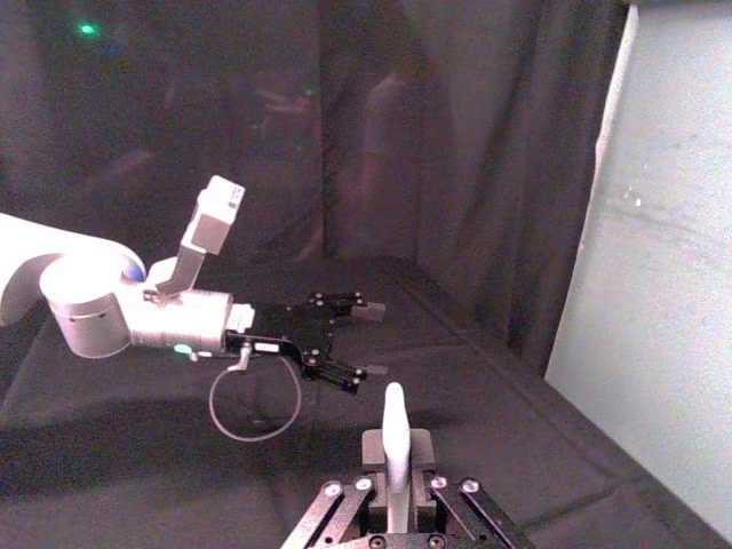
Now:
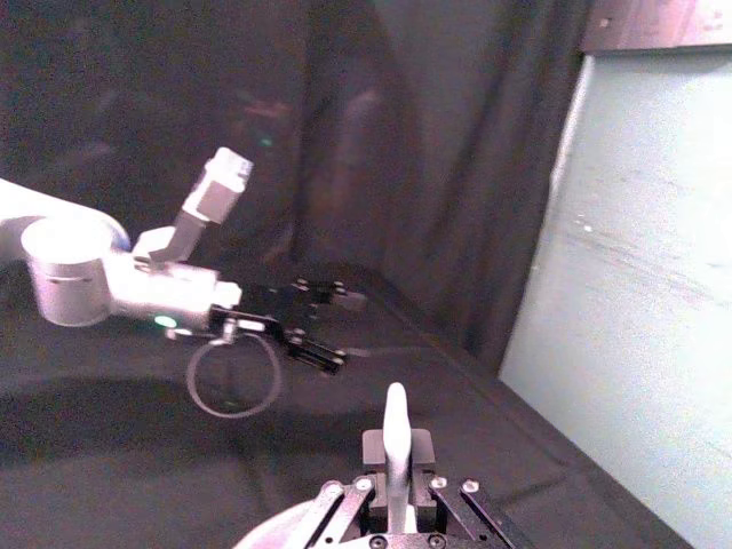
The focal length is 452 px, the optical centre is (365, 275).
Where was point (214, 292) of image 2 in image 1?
[226, 317]
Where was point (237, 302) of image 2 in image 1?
[250, 325]
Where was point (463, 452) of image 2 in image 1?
[498, 465]
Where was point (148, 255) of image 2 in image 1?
[155, 288]
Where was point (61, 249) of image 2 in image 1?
[75, 289]
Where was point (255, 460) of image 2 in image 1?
[281, 482]
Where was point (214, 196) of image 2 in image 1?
[207, 228]
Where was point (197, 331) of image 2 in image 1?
[217, 353]
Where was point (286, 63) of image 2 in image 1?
[300, 56]
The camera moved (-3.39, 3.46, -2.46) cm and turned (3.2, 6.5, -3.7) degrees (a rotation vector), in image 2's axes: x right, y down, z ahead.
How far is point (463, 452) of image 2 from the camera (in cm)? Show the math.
In image 1: (498, 465)
Lens distortion: small
Without the rotation = (498, 465) rotated by (-3.2, -6.5, 3.7) degrees = (433, 497)
Parallax in y = 497 - 452 = 45 px
Pixels from centre = 497 - 275 = 222 px
Depth = (focal length × move down - pixels from centre × move ahead) / parallax = (452 × 3.46 - 222 × (-2.46)) / 45 = (1563.92 - (-546.12)) / 45 = 2110.04 / 45 = 46.9 cm
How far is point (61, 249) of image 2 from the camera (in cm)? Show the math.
In image 1: (75, 289)
Lens distortion: small
Without the rotation = (75, 289) rotated by (-3.2, -6.5, 3.7) degrees = (-5, 294)
Parallax in x = -5 - 61 = -66 px
Pixels from centre = -5 - 365 = -370 px
Depth = (focal length × move right - pixels from centre × move ahead) / parallax = (452 × (-3.39) - (-370) × (-2.46)) / (-66) = (-1532.28 - 910.2) / (-66) = -2442.48 / (-66) = 37.0 cm
